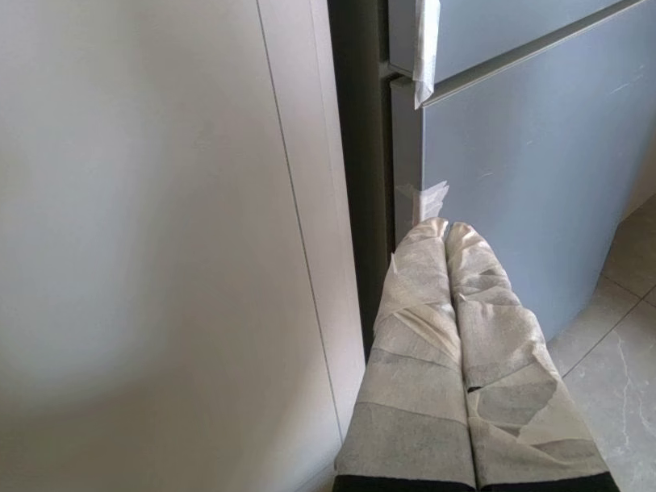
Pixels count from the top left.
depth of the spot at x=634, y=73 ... 73.9 centimeters
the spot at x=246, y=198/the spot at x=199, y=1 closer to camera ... the spot at x=199, y=1
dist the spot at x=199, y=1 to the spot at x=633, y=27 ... 57.0 centimeters
